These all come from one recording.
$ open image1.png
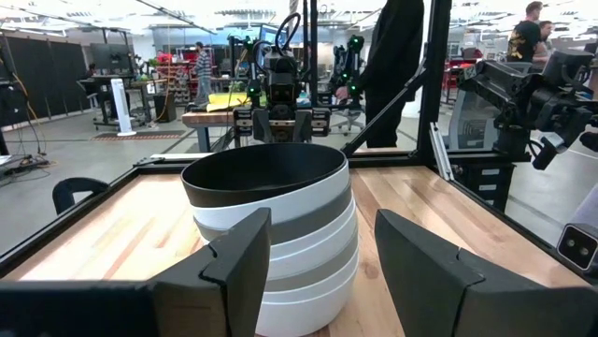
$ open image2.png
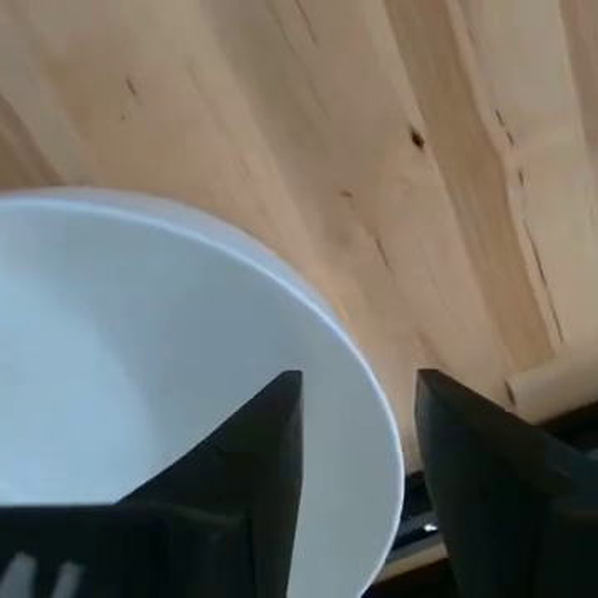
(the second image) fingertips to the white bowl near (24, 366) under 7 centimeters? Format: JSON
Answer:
{"estimate": false}
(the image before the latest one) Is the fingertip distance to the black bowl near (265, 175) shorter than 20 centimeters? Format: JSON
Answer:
{"estimate": false}
